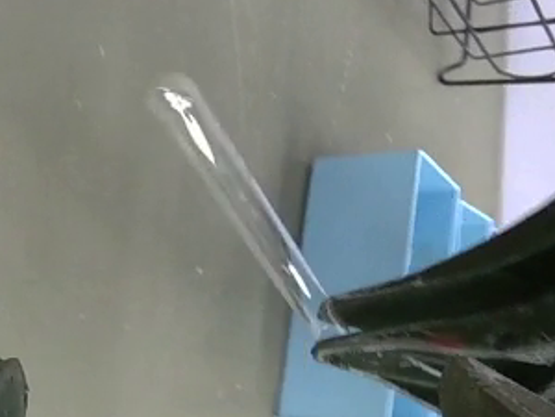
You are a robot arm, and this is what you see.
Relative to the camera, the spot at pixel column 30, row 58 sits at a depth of 27.6 centimetres.
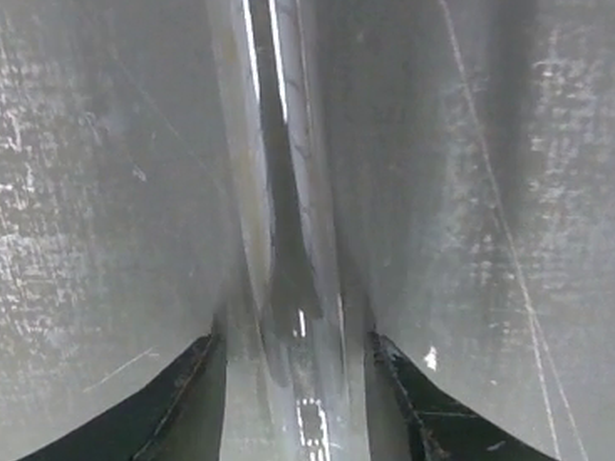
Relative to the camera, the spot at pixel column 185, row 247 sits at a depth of 13.7 centimetres.
